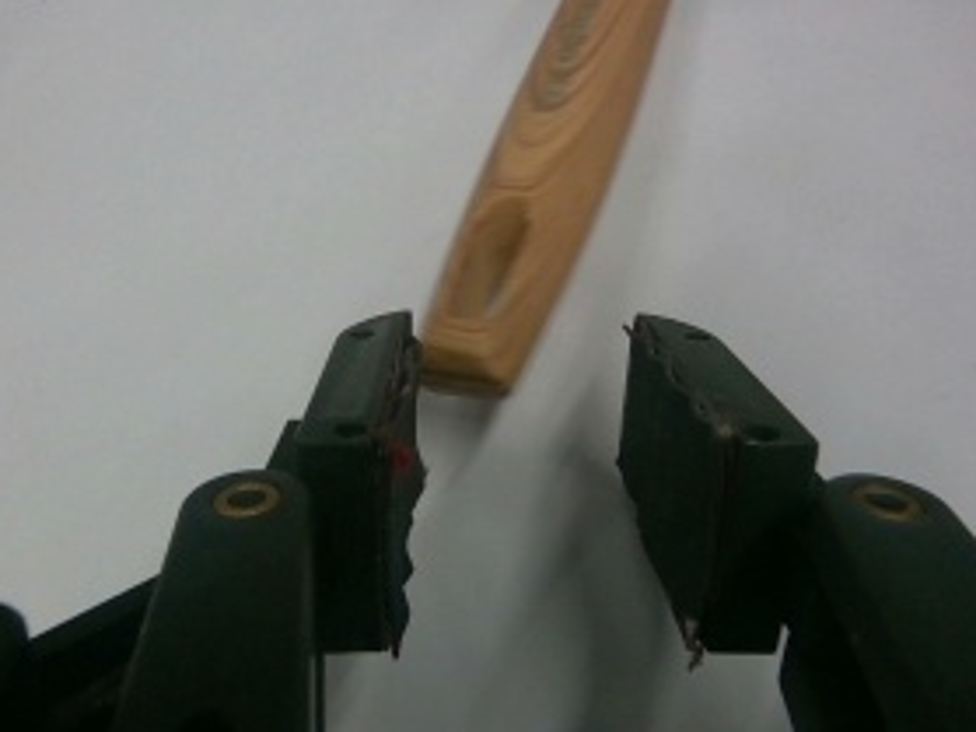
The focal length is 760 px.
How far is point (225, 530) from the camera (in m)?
0.066
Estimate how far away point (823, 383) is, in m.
0.112
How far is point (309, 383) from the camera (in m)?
0.127
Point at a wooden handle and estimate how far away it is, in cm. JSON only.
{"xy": [550, 162], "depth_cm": 11.9}
